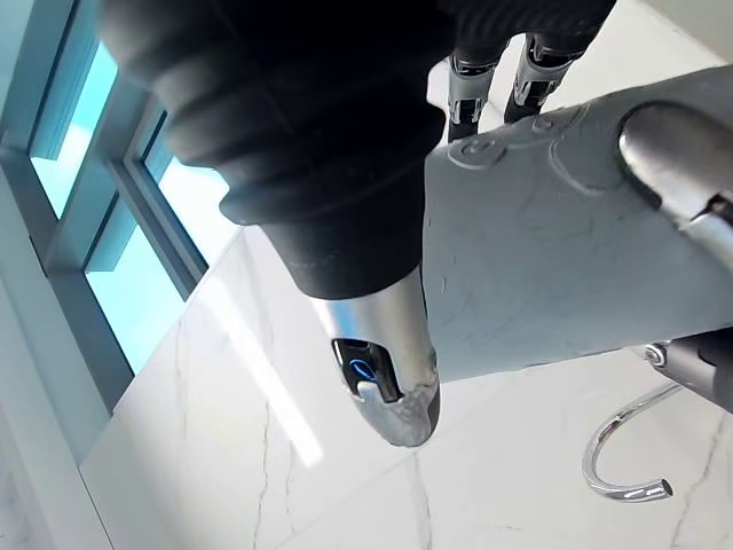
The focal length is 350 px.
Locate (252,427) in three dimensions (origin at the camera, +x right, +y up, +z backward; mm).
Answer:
(-237, -315, -783)

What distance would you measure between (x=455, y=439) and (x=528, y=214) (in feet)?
2.03

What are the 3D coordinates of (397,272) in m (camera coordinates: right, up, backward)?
(0.008, 0.003, -0.071)

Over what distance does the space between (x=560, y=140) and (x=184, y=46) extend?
9.9cm

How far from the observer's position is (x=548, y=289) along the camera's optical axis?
102mm

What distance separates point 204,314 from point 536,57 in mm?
840

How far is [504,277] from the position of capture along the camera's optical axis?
4.01 inches

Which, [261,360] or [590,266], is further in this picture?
[261,360]

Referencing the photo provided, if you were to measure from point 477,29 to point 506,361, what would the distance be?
3.97 inches

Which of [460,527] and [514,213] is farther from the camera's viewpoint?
[460,527]

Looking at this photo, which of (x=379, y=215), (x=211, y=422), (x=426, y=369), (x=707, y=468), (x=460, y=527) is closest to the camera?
(x=379, y=215)

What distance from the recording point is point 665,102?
100 mm

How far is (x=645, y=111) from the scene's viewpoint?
0.313ft

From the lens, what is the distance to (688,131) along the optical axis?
0.09 meters

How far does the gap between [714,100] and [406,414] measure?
0.13 metres

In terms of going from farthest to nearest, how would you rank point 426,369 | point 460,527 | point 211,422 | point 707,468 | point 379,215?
1. point 211,422
2. point 460,527
3. point 707,468
4. point 426,369
5. point 379,215

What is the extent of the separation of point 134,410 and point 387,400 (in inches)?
43.35

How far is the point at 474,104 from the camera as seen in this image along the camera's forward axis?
15.8 cm

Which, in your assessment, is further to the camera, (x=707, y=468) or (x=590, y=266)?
(x=707, y=468)

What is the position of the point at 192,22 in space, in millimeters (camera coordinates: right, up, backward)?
(-22, 36, -46)

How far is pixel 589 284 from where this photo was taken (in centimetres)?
10.3

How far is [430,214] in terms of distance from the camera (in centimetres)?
10.5

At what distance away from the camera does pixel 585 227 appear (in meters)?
0.10
